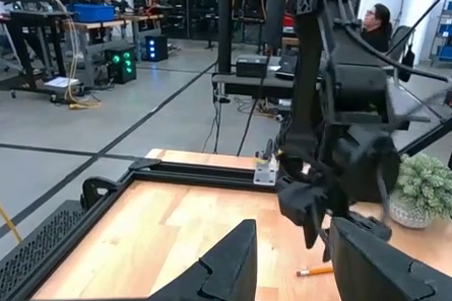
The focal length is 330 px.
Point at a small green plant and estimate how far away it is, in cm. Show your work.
Location: (428, 192)
Edges: (424, 214), (440, 160)
Apparent span = √((440 − 424)² + (214 − 160)²) = 56 px
Real span ≈ 11.2 cm
Distance = focal length × real span ÷ apparent span = 330 × 11.2 ÷ 56 = 66.0 cm
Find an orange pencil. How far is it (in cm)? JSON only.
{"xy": [322, 270], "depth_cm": 54.5}
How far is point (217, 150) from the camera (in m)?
2.81
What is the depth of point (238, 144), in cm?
293.4
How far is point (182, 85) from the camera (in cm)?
478.1
